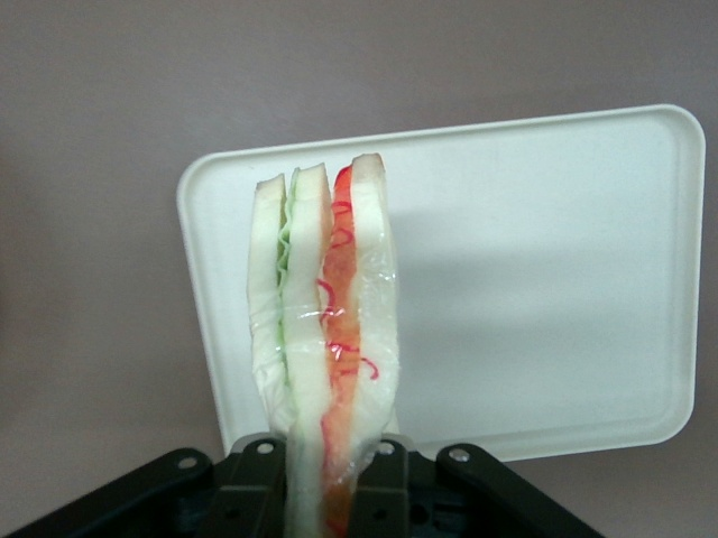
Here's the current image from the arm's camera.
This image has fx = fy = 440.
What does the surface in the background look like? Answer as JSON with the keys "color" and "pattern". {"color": "greyish brown", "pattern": "plain"}
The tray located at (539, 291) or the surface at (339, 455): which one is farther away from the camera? the tray located at (539, 291)
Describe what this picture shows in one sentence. A black gripper holds a sandwich in clear wrapping above a white rectangular tray on a plain greyish-brown surface.
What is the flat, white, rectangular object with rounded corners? A tray
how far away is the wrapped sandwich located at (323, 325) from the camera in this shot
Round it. 13 cm
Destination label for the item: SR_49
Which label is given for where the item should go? SR_49
